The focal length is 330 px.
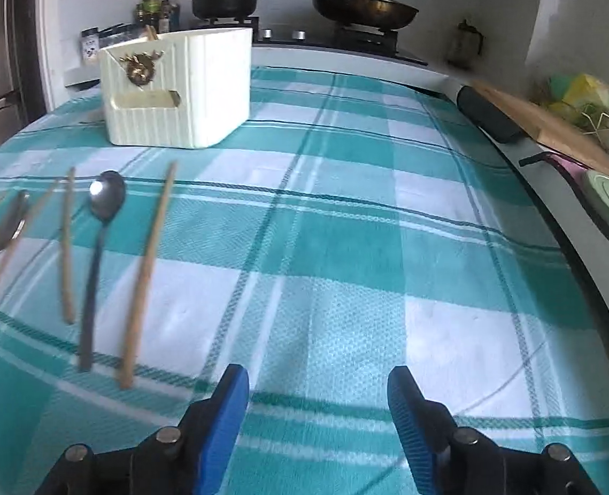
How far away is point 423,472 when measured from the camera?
0.063 metres

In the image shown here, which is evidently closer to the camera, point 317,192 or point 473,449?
point 473,449

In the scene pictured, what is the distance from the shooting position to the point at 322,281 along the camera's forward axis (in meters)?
0.195

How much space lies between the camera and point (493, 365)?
0.506 ft

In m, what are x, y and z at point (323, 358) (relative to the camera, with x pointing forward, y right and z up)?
(0.156, 0.009, -0.055)

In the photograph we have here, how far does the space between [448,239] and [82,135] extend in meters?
0.486

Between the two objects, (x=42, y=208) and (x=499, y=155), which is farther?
(x=499, y=155)

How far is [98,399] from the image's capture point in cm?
12.6

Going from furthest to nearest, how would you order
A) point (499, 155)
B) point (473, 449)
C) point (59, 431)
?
point (499, 155) → point (59, 431) → point (473, 449)

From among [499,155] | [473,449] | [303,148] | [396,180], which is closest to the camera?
[473,449]

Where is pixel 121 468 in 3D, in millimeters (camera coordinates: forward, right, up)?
(58, -47, -53)

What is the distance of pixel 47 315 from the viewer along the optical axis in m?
0.157

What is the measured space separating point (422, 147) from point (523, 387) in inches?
12.32

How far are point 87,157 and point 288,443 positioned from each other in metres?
0.376

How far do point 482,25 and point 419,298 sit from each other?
118.8cm

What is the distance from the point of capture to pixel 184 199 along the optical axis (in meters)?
0.255

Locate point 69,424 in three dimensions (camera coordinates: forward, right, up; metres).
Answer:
(0.112, -0.117, -0.081)

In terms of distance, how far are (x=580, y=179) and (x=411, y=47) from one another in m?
1.083

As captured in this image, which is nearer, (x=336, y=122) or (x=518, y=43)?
(x=336, y=122)

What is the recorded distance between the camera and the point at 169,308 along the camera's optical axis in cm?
17.2

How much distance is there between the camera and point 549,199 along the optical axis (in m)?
0.274

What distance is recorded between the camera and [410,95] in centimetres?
60.0

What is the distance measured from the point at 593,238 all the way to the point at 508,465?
0.796ft
